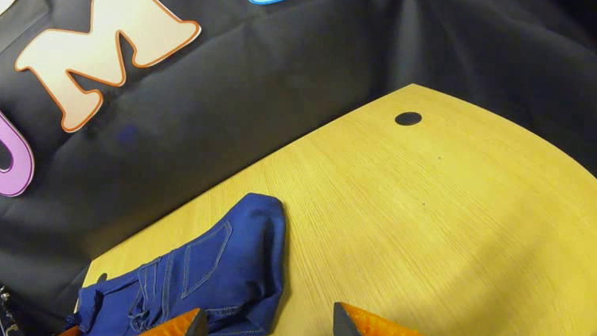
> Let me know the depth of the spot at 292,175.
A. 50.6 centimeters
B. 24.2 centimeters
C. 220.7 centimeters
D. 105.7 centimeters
A
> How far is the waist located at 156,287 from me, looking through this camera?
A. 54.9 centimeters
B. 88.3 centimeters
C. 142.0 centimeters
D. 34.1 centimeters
D
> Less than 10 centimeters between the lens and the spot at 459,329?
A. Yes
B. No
B
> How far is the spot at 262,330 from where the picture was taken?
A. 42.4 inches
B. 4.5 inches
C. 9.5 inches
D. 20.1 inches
C
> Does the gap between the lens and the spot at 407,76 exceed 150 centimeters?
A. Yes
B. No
B
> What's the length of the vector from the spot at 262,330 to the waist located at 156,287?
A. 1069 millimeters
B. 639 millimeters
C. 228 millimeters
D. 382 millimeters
C
